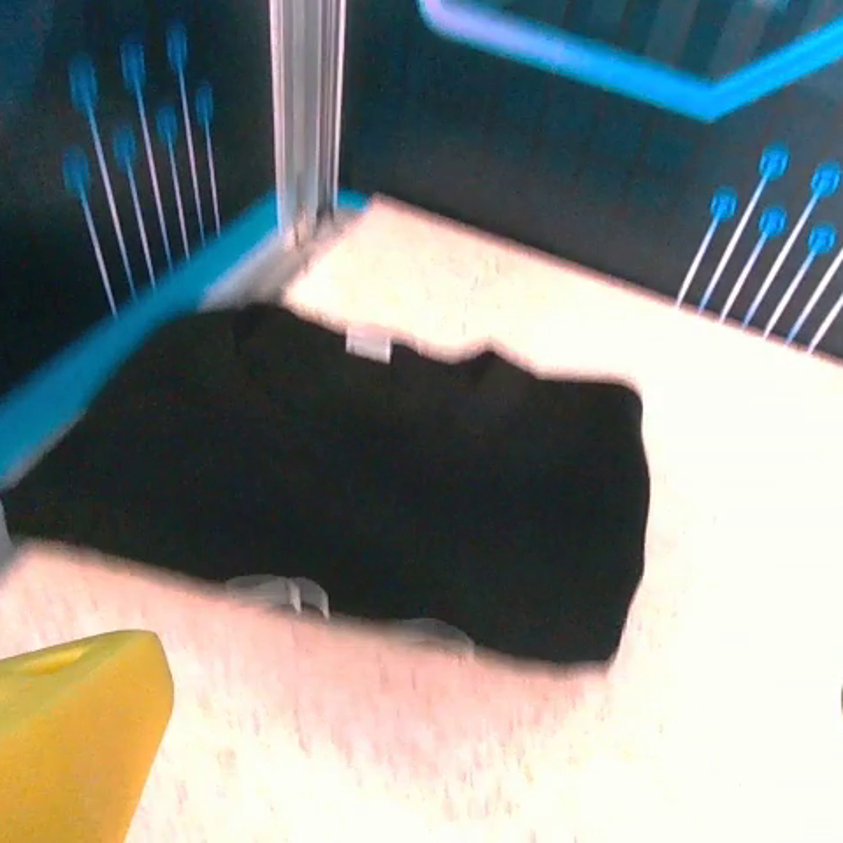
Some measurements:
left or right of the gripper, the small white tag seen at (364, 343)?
Left
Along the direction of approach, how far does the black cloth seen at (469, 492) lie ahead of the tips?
22.0 centimetres
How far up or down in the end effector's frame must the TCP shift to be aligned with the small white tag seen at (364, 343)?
6.8 centimetres down
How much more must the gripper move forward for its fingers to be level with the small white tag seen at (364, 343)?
30.5 centimetres
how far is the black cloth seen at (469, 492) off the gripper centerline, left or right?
1.8 centimetres left
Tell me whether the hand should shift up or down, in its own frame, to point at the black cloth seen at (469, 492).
Down
